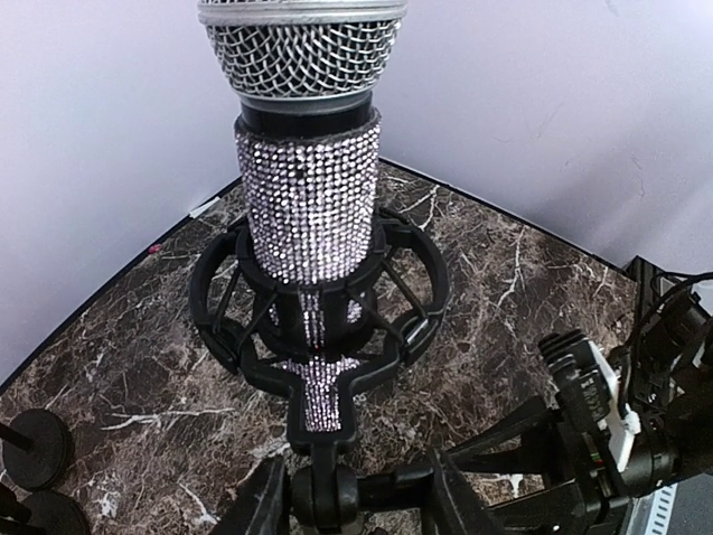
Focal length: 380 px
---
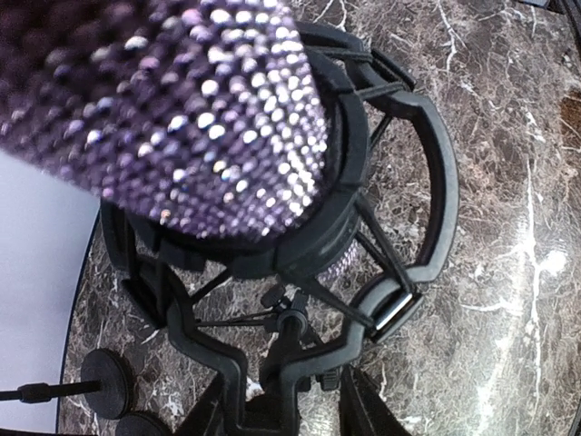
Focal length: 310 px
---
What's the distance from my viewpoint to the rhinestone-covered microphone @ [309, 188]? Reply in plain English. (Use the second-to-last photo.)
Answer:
The rhinestone-covered microphone @ [309, 188] is at a depth of 3.8 inches.
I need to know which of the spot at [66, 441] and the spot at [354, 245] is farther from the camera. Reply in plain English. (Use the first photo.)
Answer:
Between the spot at [66, 441] and the spot at [354, 245], the one lying at greater depth is the spot at [66, 441].
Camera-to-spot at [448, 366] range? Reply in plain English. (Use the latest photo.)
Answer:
The distance from the camera to the spot at [448, 366] is 9.9 inches.
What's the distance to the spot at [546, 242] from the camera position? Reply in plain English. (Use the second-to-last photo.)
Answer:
Relative to the camera, the spot at [546, 242] sits at a depth of 23.8 inches.
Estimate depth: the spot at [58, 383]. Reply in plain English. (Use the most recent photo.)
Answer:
The spot at [58, 383] appears at a camera distance of 16.2 inches.
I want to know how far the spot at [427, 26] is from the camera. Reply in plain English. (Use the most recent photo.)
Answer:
The camera sees the spot at [427, 26] at a depth of 14.2 inches.
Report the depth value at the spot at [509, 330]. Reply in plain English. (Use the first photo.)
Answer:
The distance between the lens and the spot at [509, 330] is 19.1 inches.
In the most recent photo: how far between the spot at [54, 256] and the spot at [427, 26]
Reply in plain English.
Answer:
The spot at [54, 256] and the spot at [427, 26] are 26.5 inches apart.
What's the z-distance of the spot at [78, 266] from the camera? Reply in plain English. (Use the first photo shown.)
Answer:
Relative to the camera, the spot at [78, 266] sits at a depth of 17.9 inches.
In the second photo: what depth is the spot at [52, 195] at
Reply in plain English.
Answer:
In camera coordinates, the spot at [52, 195] has a depth of 15.3 inches.
